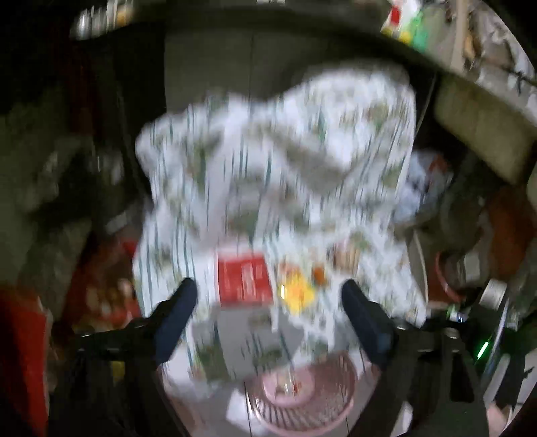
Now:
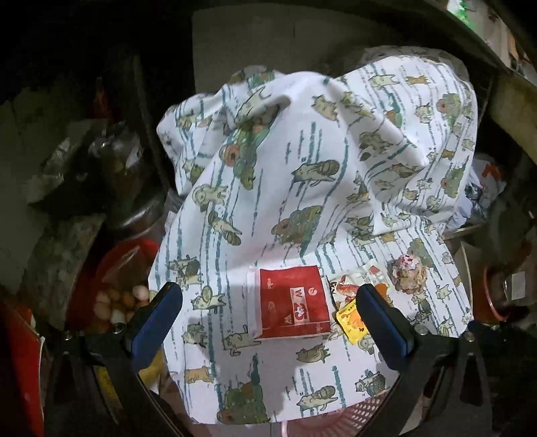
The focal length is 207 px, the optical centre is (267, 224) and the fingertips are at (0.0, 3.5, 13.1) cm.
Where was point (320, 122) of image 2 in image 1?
[248, 147]
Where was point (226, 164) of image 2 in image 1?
[187, 178]
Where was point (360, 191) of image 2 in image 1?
[286, 194]
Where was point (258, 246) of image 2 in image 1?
[213, 239]
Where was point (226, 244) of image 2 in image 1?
[190, 238]
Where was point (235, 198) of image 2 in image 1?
[194, 204]
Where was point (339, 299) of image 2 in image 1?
[281, 277]
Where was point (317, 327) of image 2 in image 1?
[263, 299]
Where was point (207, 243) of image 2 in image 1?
[176, 238]
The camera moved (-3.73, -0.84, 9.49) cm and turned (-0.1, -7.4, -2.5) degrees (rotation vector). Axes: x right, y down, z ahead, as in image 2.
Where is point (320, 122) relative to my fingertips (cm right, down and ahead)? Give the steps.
In image 1: (248, 147)
Lens distortion: too large to triangulate
Depth ≈ 16.8 cm
Right of the camera ≈ 4.9 cm
Down from the camera ≈ -9.3 cm
From the fingertips = (right, down, depth) − fingertips = (4.9, -9.3, 16.8) − (0.0, 3.5, 13.1) = (4.9, -12.8, 3.7) cm
Between the fingers? no
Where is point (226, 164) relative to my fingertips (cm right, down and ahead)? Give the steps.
In image 1: (187, 178)
Lens distortion: too large to triangulate
Depth ≈ 22.5 cm
Right of the camera ≈ -4.6 cm
Down from the camera ≈ -6.8 cm
From the fingertips = (right, down, depth) − fingertips = (-4.6, -6.8, 22.5) − (0.0, 3.5, 13.1) = (-4.6, -10.3, 9.4) cm
Between the fingers? no
